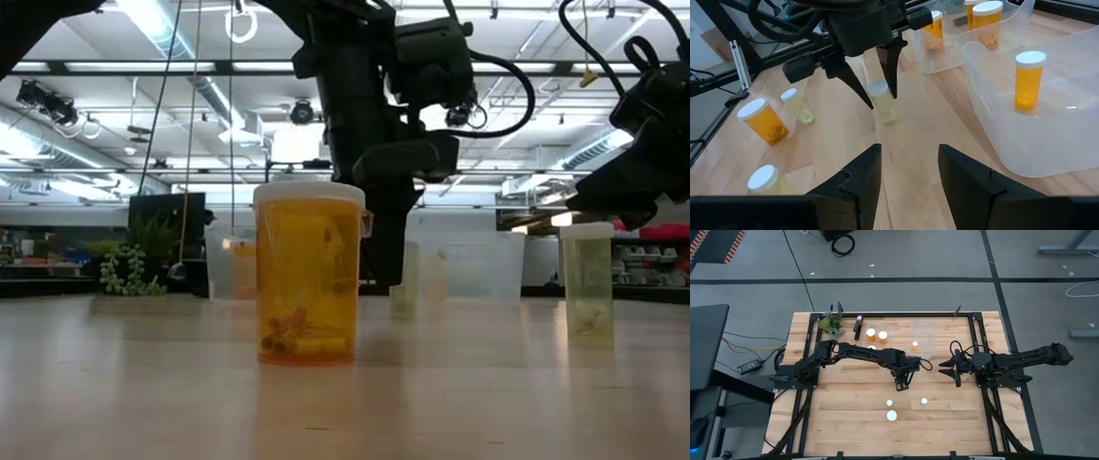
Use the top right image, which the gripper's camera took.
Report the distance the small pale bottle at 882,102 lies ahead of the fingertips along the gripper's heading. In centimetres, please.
16.0 cm
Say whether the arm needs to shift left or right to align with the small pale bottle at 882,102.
left
